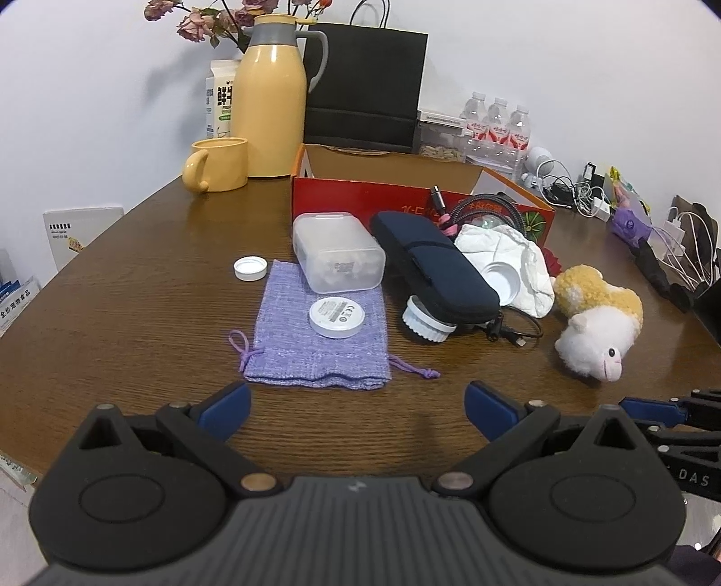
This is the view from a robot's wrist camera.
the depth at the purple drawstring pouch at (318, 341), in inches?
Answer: about 9.1 in
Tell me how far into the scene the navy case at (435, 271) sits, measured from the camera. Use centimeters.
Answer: about 24.5 cm
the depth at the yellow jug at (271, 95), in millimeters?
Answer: about 479 mm
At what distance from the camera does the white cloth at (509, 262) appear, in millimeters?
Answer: about 308 mm
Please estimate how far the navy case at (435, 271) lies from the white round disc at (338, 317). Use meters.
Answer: about 0.079 m
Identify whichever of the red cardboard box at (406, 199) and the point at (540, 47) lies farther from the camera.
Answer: the point at (540, 47)
